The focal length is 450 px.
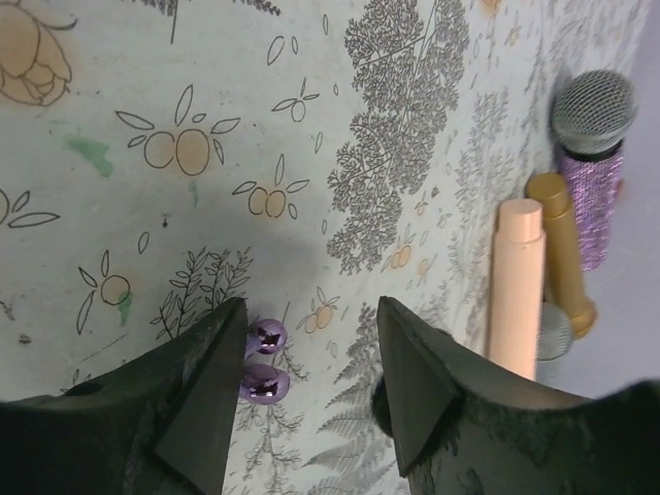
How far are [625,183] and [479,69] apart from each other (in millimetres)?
368

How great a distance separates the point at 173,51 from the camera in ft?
0.37

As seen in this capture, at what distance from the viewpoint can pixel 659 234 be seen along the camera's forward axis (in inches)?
19.06

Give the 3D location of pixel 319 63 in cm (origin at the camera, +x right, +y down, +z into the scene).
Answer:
(-0.4, -6.1, 14.9)

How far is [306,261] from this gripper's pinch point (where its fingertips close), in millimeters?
27

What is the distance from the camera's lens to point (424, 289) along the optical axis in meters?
0.26

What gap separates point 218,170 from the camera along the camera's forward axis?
0.430 feet

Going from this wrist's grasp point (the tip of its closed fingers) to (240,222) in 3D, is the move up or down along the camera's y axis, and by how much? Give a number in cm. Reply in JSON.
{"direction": "up", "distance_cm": 2.8}

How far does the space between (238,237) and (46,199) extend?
5.8cm

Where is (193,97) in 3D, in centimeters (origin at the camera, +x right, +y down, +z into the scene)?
(-3.7, -4.0, 11.9)

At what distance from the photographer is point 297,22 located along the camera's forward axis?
0.14m

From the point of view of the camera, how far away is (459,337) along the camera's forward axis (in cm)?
31.7

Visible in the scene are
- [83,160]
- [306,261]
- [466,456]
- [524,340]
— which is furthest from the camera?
[524,340]

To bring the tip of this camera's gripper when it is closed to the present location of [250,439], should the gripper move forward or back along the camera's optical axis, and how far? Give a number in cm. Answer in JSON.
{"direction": "forward", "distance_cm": 2.7}

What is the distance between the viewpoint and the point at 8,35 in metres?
0.09

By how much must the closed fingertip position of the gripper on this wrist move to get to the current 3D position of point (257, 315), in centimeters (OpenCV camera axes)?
(-2.0, 0.4, 1.1)

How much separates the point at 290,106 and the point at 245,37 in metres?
0.03

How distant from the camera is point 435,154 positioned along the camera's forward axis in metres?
0.22

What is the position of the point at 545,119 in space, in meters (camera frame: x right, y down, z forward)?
(0.154, -0.092, 0.326)

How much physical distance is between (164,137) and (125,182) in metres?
0.02

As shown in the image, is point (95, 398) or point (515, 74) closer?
point (95, 398)

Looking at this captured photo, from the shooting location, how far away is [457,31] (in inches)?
8.15

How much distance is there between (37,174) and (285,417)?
0.14 meters

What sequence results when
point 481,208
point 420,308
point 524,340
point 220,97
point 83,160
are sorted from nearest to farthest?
1. point 83,160
2. point 220,97
3. point 420,308
4. point 481,208
5. point 524,340

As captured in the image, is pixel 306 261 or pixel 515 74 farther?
pixel 515 74

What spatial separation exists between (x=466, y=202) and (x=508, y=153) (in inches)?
2.25

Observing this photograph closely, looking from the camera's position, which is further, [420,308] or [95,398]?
[420,308]
